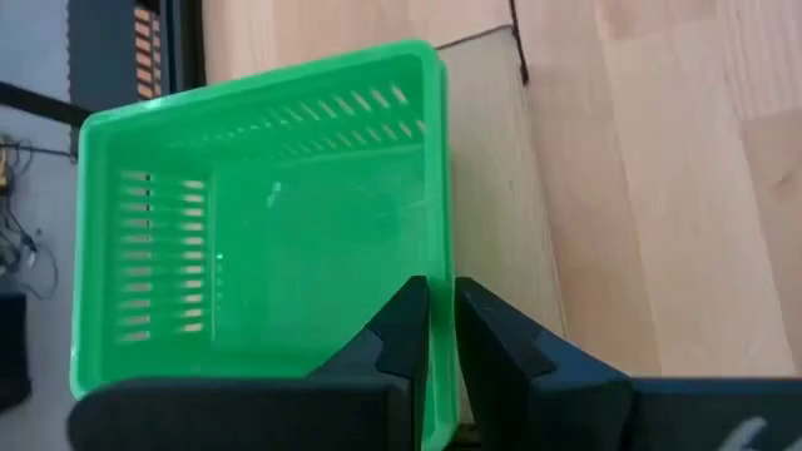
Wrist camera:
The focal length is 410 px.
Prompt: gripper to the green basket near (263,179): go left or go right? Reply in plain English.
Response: To center on the green basket near (263,179), the arm must translate left.

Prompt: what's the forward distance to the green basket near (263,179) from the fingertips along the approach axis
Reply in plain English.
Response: Moving straight along its axis, the tool tip reaches the level of the green basket near (263,179) after 10.6 cm.

